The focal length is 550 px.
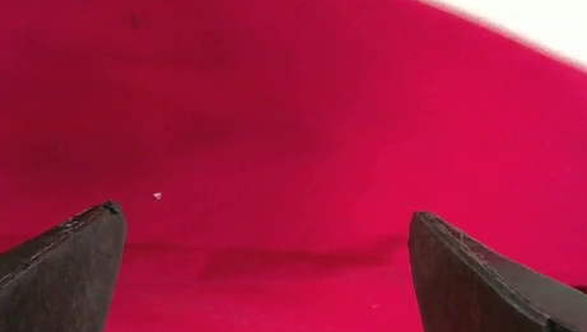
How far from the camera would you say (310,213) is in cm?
21.8

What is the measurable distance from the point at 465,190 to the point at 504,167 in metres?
0.021

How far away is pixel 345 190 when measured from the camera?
220 millimetres

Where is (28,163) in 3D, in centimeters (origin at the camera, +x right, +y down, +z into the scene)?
(-8.0, -0.1, 16.4)

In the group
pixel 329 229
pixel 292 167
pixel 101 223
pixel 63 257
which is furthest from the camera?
pixel 329 229

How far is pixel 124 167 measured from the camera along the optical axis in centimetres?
17.7

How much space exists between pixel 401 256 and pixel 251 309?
7.3 centimetres

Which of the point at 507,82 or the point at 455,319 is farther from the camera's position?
the point at 507,82

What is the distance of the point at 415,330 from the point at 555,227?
0.091 m

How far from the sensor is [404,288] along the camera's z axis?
0.876ft

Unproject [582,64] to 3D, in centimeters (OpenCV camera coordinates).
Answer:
(12.3, -4.3, 23.5)

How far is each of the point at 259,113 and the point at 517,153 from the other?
0.422ft

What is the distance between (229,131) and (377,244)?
0.309ft

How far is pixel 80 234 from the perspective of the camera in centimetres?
12.1

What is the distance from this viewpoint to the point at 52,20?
0.482ft

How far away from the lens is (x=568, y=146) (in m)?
0.260

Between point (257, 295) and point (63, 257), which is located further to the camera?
point (257, 295)

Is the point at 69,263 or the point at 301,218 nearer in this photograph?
the point at 69,263

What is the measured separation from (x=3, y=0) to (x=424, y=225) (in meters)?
0.122

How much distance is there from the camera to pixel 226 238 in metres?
0.209

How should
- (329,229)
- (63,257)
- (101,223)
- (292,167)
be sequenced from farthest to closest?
(329,229), (292,167), (101,223), (63,257)

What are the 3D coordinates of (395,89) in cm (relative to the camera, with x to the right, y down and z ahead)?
(3.7, -2.8, 20.3)

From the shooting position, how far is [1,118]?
15.5cm
